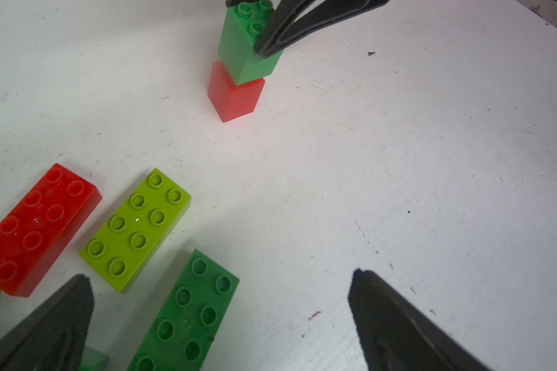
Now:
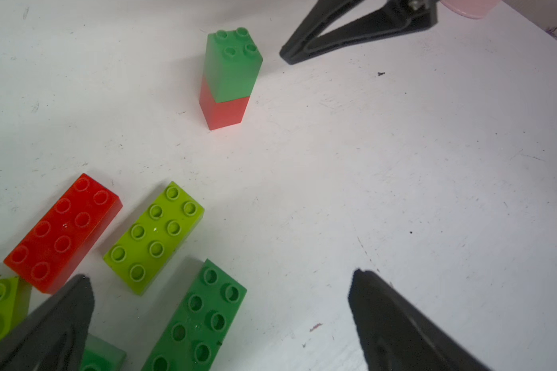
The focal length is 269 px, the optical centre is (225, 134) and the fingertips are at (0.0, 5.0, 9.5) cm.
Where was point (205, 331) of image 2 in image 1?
[194, 326]
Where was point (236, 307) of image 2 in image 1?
[228, 298]
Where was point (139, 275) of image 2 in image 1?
[120, 270]
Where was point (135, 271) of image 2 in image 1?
[115, 266]
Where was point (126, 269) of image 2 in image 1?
[106, 264]
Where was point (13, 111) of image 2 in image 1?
out of view
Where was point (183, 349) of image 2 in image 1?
[170, 348]
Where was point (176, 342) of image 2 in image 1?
[162, 341]
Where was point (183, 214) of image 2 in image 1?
[167, 203]
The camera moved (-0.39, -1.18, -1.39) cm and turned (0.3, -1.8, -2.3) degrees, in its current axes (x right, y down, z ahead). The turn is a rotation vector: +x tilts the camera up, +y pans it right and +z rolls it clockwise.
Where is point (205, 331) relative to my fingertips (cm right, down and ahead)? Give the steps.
Same point in image 1: (194, 326)
Lens distortion: small
Without the rotation = (194, 326) rotated by (-0.3, 1.8, 2.3) degrees = (195, 326)
Disparity in x = 195 - 205 = -10 px
Pixels from centre = 195 - 225 = -30 px
Depth = (focal length * move right - pixels from centre * move ahead) / disparity = (269 * (-0.39) - (-30) * (-1.39)) / (-10) = (-104.91 - 41.7) / (-10) = -146.61 / (-10) = 14.7 cm
Right of the camera ≈ -1.1 cm
Down from the camera ≈ 10.1 cm
Offset = (right, down, depth) - fingertips = (-1.1, 10.1, 14.7) - (0.0, 5.0, 9.5) = (-1.1, 5.1, 5.2) cm
Between the fingers? no
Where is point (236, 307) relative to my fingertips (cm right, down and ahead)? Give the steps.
Same point in image 1: (228, 298)
Lens distortion: small
Without the rotation = (228, 298) rotated by (-0.3, 1.8, 2.3) degrees = (230, 300)
Disparity in y = 300 - 307 = -7 px, too small to triangulate
Estimated depth ≈ 16.4 cm
Right of the camera ≈ 0.6 cm
Down from the camera ≈ 9.9 cm
Offset = (right, down, depth) - fingertips = (0.6, 9.9, 16.4) - (0.0, 5.0, 9.5) = (0.6, 4.9, 6.9) cm
Between the fingers? no
